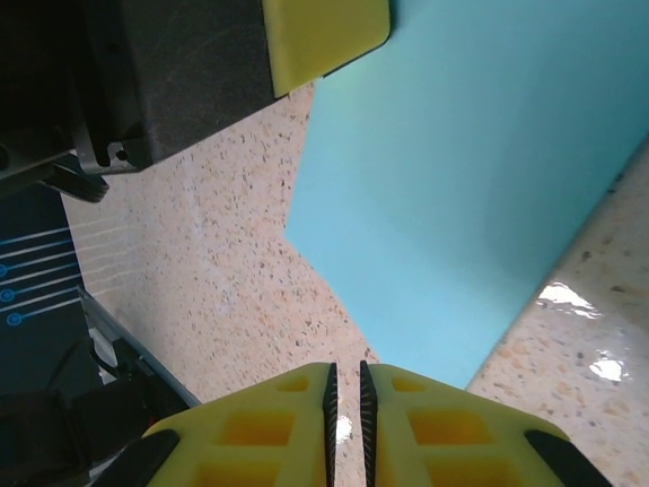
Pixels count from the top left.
The distance separating the blue paper sheet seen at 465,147 from the fingertips is 64 millimetres.
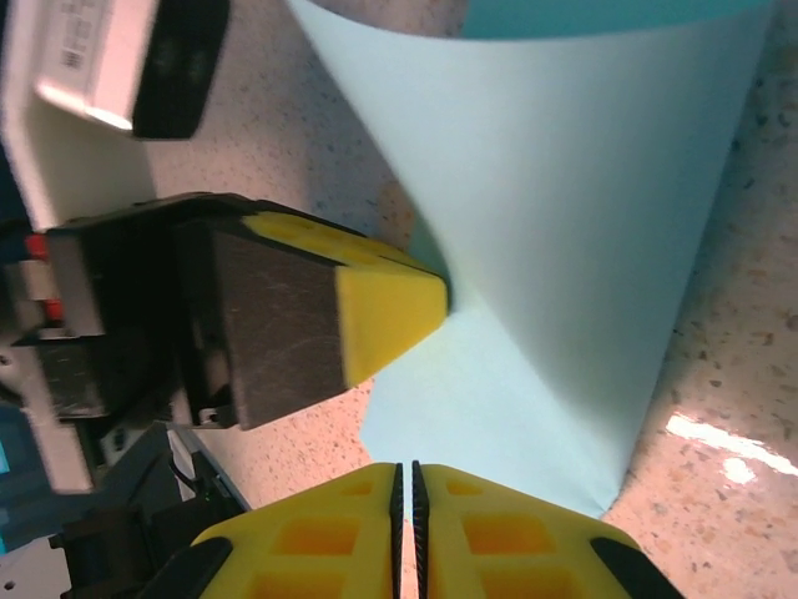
The distance separating the curled sheet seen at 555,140 from the fingertips is 81 millimetres.
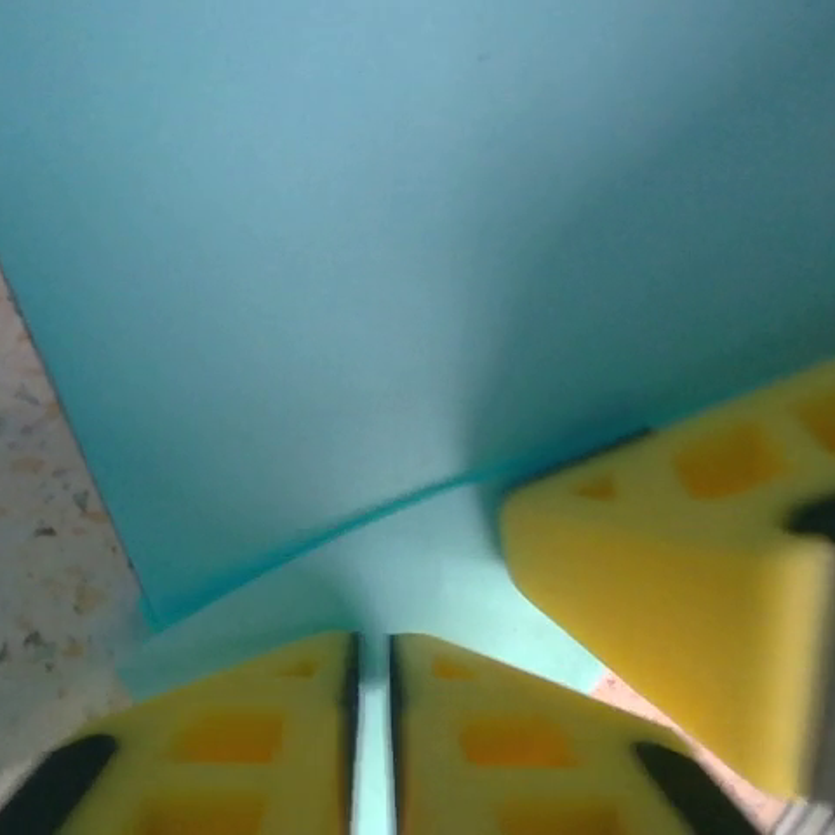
The distance separating the paper seen at 340,256 from the fingertips is 55 millimetres.
